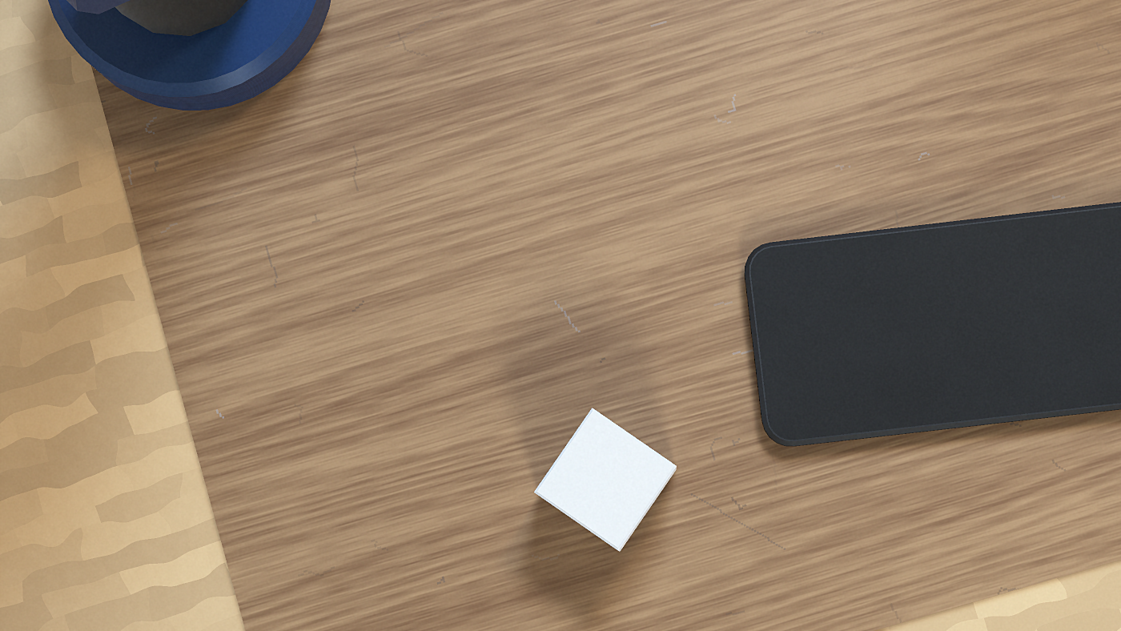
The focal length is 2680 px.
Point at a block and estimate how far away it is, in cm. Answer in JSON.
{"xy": [605, 480], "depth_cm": 88.7}
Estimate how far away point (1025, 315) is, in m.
0.912
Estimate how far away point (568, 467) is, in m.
0.888
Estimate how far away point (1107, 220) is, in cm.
91.4
